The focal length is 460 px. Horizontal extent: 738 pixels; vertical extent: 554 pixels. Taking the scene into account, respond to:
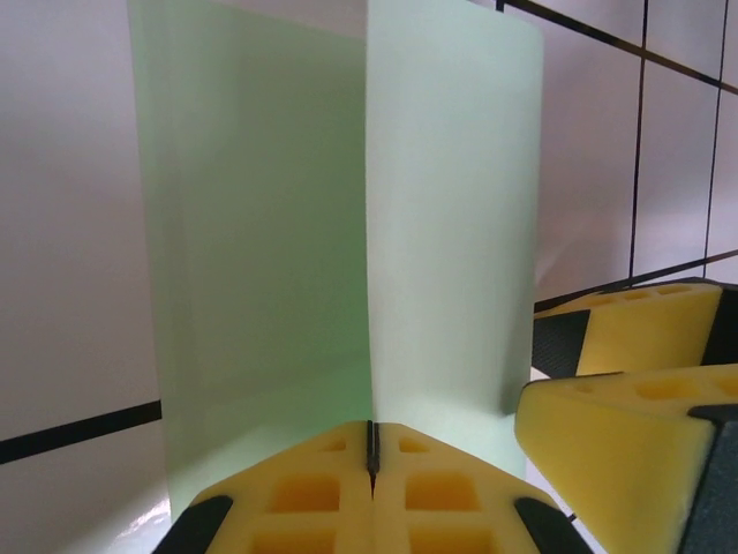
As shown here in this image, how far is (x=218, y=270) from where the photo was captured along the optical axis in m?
0.094

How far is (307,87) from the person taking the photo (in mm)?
101

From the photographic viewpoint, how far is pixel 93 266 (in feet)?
0.262

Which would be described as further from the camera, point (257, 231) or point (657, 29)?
point (657, 29)

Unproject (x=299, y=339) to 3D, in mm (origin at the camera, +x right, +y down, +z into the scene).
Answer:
(-16, 14, 107)

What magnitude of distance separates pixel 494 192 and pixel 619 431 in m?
0.058

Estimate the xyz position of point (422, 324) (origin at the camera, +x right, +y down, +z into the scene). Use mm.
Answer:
(13, 10, 106)

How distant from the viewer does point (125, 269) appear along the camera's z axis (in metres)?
0.083

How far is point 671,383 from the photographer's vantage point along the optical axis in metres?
0.092

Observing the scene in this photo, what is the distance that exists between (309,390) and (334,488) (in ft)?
0.132

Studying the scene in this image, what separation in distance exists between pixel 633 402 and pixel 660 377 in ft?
0.044

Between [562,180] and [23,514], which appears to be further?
[562,180]

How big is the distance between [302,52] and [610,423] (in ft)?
0.326

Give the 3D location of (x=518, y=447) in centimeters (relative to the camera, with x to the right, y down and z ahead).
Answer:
(4.1, 4.6, 12.4)

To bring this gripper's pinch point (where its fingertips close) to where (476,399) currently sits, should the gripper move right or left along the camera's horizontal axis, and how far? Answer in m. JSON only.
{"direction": "right", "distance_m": 0.026}

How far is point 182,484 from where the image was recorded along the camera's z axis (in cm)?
9.4

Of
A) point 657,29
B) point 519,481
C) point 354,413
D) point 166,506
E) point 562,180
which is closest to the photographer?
point 519,481

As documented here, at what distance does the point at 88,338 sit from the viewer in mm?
80

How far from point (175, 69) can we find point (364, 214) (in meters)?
0.052

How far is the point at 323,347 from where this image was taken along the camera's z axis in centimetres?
11.1

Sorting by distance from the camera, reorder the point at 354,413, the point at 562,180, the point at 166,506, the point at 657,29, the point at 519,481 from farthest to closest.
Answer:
the point at 657,29, the point at 562,180, the point at 354,413, the point at 166,506, the point at 519,481

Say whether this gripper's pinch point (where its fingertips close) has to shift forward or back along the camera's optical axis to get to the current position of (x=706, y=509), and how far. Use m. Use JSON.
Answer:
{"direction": "back", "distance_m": 0.018}

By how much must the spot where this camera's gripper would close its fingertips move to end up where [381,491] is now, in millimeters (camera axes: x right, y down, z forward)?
(1, -4, -28)

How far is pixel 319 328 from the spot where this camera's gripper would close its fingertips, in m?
0.031

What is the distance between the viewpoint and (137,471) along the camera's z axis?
88mm

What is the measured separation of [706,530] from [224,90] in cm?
11.8
